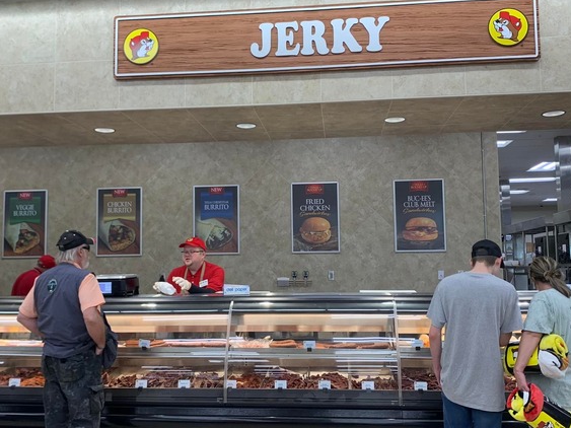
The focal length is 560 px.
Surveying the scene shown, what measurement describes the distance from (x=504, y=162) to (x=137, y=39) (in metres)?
8.25

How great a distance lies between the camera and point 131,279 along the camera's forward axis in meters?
4.23

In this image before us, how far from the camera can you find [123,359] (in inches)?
150

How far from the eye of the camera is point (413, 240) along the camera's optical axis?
629cm

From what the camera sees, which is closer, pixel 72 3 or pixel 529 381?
pixel 529 381

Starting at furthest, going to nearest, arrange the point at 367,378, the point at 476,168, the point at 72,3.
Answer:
the point at 476,168 → the point at 72,3 → the point at 367,378

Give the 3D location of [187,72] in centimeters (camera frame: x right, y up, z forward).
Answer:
(-88, 126, 496)

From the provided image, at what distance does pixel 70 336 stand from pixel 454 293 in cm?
212

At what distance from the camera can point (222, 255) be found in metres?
6.47

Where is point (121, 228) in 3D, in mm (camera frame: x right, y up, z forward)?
(-1953, -175, 6609)

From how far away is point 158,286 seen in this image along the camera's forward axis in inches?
163

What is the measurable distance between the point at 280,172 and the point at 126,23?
235 cm

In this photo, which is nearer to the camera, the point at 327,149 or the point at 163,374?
the point at 163,374

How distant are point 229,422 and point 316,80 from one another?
2.91 metres

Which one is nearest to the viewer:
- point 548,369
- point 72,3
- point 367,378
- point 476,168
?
point 548,369

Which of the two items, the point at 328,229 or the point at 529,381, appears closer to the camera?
the point at 529,381

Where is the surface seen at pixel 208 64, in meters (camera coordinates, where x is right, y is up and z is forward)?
(-0.69, 1.33, 4.96)

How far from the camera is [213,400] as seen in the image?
11.5ft

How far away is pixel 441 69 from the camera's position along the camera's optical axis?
15.6 ft

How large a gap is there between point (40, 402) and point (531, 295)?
3.34 meters

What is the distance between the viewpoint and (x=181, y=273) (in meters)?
5.40

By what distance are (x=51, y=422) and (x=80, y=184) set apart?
4054 millimetres

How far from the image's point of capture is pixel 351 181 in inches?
252
